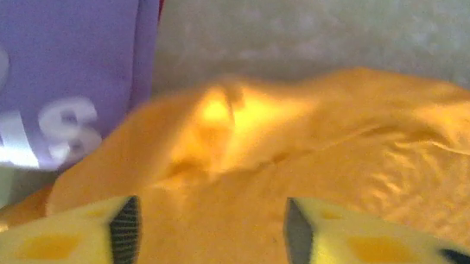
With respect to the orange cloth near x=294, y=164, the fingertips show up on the left side of the frame.
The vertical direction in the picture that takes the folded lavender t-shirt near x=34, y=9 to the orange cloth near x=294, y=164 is down.
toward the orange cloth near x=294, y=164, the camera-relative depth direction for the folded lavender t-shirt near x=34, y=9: farther
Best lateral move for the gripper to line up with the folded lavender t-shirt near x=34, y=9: left.
